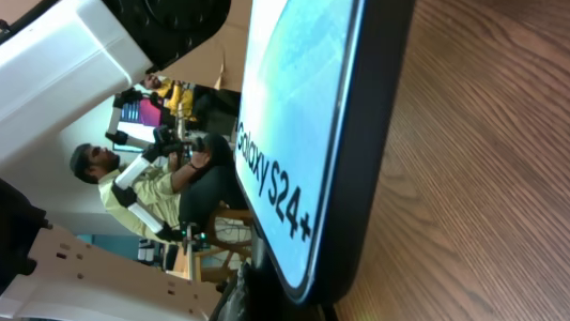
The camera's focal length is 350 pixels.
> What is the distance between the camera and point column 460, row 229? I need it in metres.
0.285m
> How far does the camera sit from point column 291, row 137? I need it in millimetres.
62mm
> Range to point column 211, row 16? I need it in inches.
7.7in
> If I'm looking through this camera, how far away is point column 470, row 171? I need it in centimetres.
28.4cm
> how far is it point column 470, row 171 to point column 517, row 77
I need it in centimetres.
7.8cm
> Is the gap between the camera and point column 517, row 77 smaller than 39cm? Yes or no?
yes
